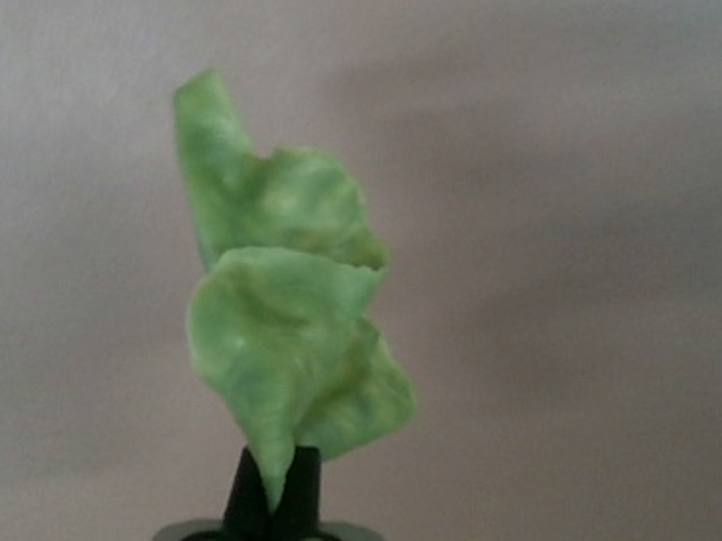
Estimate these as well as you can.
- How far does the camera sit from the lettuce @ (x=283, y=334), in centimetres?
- Around 15 cm.
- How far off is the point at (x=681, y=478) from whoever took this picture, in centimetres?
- Around 34 cm.
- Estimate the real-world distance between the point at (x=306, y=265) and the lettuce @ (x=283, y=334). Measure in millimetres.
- Around 15 mm.
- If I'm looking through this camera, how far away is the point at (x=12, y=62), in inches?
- Around 11 in.
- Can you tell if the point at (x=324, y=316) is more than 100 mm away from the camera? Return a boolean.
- True
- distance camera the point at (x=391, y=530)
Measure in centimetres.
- Around 35 cm.
